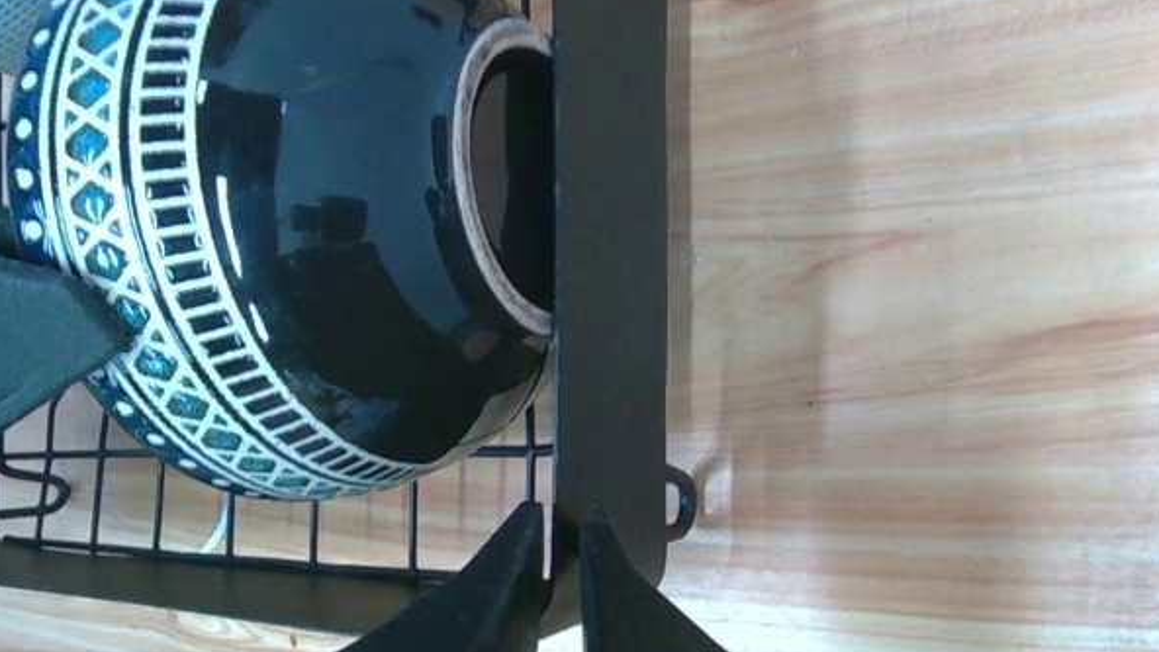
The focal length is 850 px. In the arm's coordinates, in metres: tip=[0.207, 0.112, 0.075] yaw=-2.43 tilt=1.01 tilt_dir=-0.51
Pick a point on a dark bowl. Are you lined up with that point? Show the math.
Dark bowl: at (282, 173)
Spot straight below the gripper: (701, 505)
Offset right in the image ≈ -0.017 m
Offset up in the image ≈ 0.052 m
Image right, in the arm's axes = (cos(yaw), sin(yaw)) = (cos(-2.43), sin(-2.43)) = (-0.757, -0.653)
Image up, in the arm's axes = (-sin(yaw), cos(yaw)) = (0.653, -0.757)
Move = offset right × image right + offset up × image up = -0.017 × (-0.757, -0.653) + 0.052 × (0.653, -0.757) = (0.047, -0.028) m
Target = tip + move = (0.207, 0.112) + (0.047, -0.028) = (0.254, 0.084) m
Distance to move = √(0.047² + (-0.028)²) = 0.055 m
Lined up (within 0.02 m)? 0.055 ≥ 0.02, so no
